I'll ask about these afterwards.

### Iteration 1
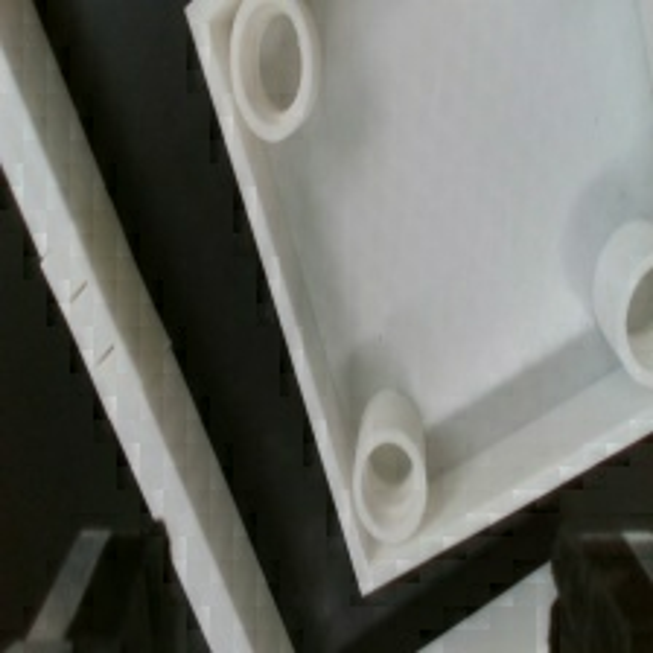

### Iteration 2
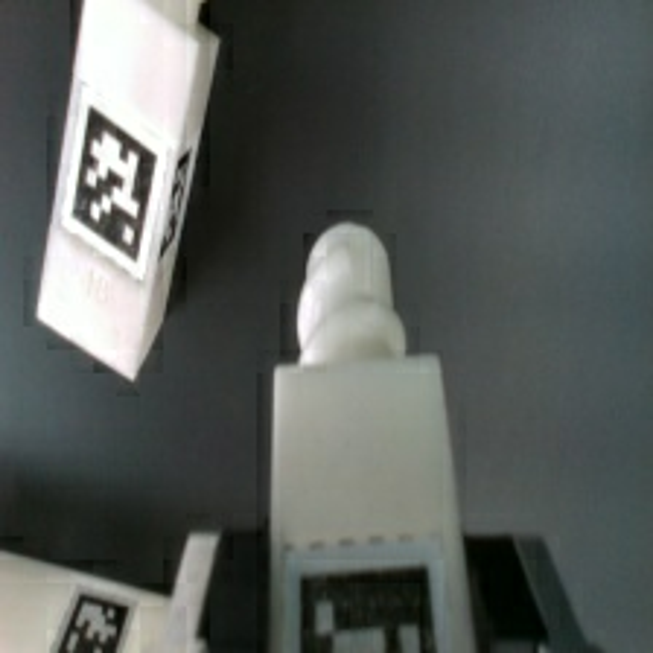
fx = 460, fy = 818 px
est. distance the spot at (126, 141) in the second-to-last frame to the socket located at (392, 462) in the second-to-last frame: 15.6 centimetres.
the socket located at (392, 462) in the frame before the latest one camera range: 23.2 centimetres.
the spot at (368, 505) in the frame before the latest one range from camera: 21.2 centimetres.
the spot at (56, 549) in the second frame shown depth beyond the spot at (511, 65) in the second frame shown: 2.8 centimetres.
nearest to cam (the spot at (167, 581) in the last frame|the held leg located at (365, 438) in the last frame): The held leg located at (365, 438) in the last frame.
